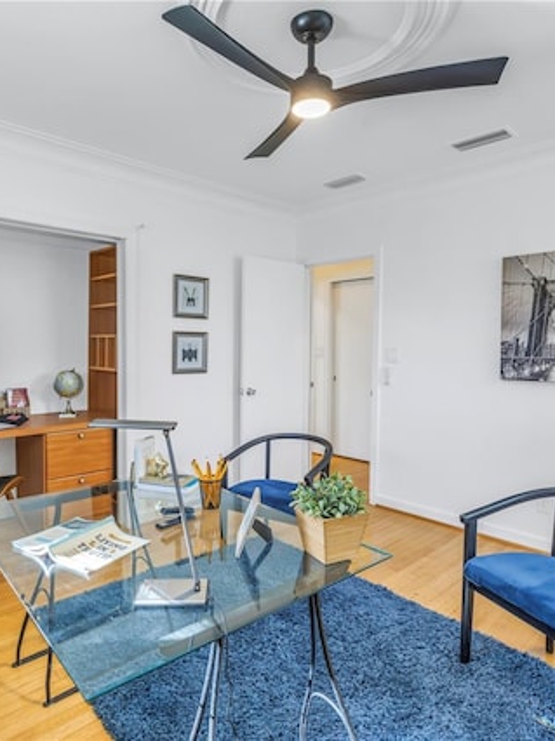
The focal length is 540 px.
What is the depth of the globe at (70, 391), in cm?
386.9
